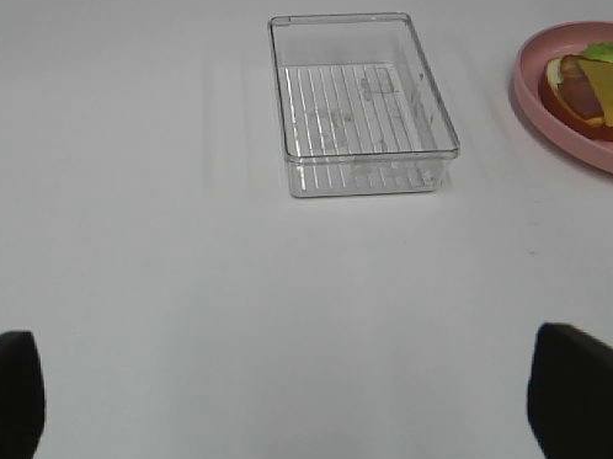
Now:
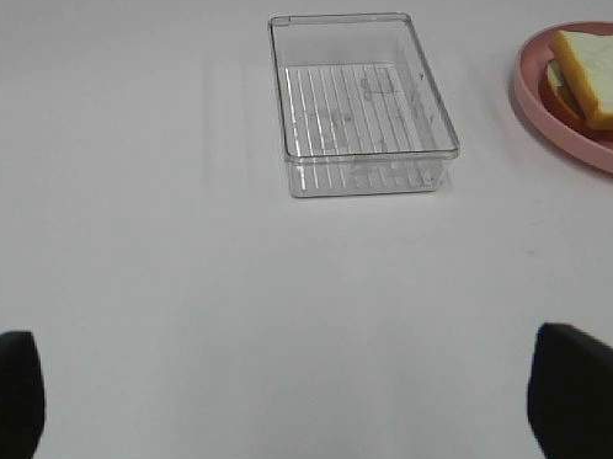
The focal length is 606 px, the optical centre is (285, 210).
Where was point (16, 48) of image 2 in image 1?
[16, 48]
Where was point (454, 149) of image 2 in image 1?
[455, 149]
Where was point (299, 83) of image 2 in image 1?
[299, 83]
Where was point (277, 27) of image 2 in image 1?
[277, 27]
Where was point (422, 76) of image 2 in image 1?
[422, 76]
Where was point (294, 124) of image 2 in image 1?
[294, 124]
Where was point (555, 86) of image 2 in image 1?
[555, 86]
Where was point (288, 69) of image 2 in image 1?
[288, 69]
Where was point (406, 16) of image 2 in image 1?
[406, 16]
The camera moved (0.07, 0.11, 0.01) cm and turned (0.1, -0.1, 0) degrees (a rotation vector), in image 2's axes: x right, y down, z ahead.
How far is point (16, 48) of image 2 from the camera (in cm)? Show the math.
Match in image 1: (16, 48)
Lens distortion: small
With the camera's turn undone = (16, 48) rotated by (-0.1, 0.1, 0) degrees = (17, 49)
Shift in x = 17 − 16 = 1 px, too small to triangulate
Estimated depth ≈ 60.4 cm
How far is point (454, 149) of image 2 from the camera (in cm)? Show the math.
Match in image 1: (455, 149)
Lens distortion: small
With the camera's turn undone = (455, 149) rotated by (-0.1, 0.1, 0) degrees = (456, 150)
Shift in x = 456 − 454 = 2 px, too small to triangulate
Estimated depth ≈ 45.3 cm
